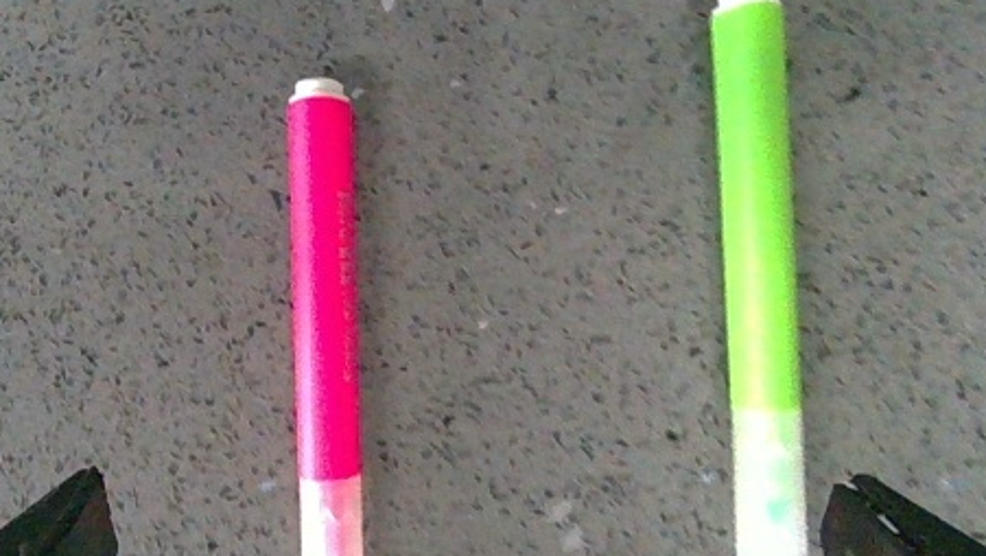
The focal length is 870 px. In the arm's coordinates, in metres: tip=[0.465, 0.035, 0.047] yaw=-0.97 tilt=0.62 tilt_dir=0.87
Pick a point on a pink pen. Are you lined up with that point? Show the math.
Pink pen: at (320, 108)
Going straight down, the gripper lands at: (495, 429)
Offset right in the image ≈ -0.041 m
Offset up in the image ≈ 0.076 m
Image right, in the arm's axes = (cos(yaw), sin(yaw)) = (cos(-0.97), sin(-0.97)) = (0.565, -0.825)
Image up, in the arm's axes = (-sin(yaw), cos(yaw)) = (0.825, 0.565)
Move = offset right · image right + offset up · image up = -0.041 · (0.565, -0.825) + 0.076 · (0.825, 0.565) = (0.040, 0.077) m
Goal = tip + move = (0.465, 0.035) + (0.040, 0.077) = (0.505, 0.112) m
Distance to move = √(0.040² + 0.077²) = 0.087 m
Lined up (within 0.02 m)? 0.087 ≥ 0.02, so no
